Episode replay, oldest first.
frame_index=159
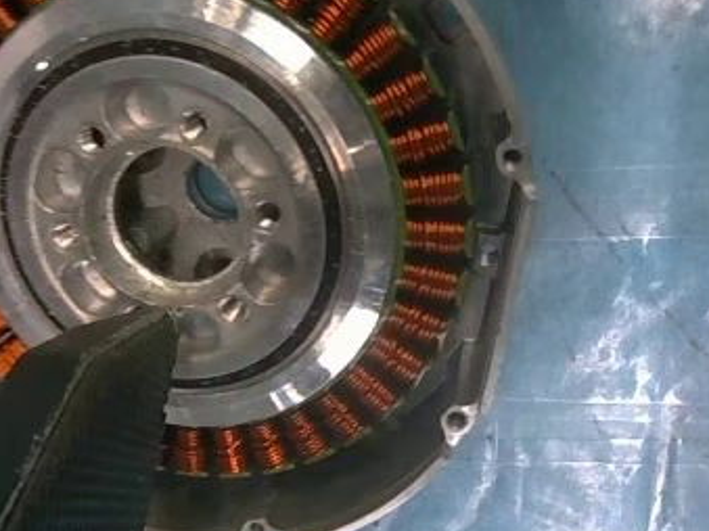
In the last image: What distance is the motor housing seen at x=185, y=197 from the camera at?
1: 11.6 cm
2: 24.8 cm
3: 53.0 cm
1
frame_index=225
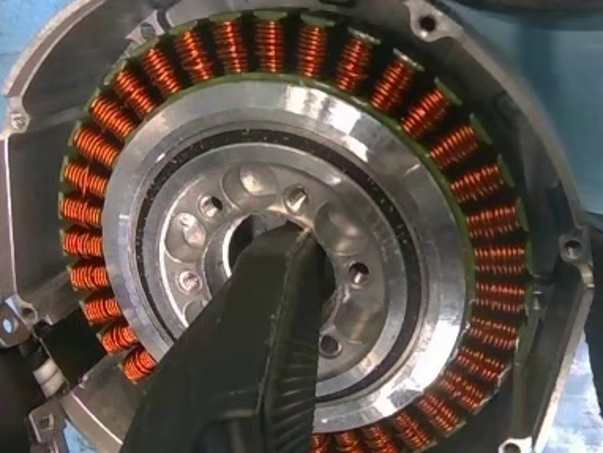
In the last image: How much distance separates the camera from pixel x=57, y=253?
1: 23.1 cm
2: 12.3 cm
2
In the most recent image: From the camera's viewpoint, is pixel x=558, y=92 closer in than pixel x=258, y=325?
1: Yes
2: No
2
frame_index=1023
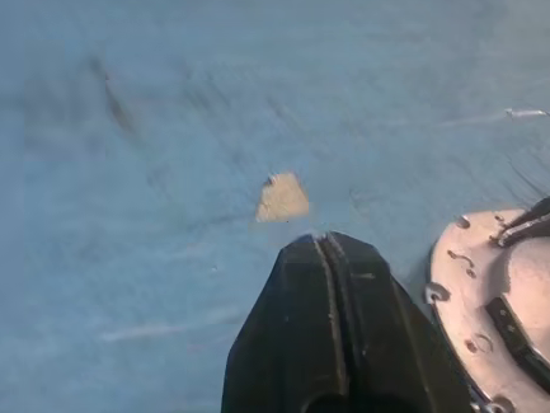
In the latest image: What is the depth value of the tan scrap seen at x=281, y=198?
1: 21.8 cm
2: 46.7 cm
1
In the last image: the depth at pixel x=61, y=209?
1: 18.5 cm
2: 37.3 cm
1
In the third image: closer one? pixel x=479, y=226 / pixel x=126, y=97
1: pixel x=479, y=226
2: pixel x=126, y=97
1
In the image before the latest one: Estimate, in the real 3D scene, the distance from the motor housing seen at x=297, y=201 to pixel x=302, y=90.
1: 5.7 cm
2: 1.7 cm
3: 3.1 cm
2
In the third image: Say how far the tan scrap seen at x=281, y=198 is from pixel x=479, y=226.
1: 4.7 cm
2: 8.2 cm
2
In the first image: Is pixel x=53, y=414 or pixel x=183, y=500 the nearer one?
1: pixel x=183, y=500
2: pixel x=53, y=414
2
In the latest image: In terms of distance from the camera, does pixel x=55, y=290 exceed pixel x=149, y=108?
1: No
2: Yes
1
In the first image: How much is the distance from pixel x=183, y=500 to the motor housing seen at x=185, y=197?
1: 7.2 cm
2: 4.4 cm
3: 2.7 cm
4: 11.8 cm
2
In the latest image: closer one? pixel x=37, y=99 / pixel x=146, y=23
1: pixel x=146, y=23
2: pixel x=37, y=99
2
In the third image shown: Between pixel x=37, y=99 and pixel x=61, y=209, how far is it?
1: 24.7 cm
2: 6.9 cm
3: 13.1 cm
2
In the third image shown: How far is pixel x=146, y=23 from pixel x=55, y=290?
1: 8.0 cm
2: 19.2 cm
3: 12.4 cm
2
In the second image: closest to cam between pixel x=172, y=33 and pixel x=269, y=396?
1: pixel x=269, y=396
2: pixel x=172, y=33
1
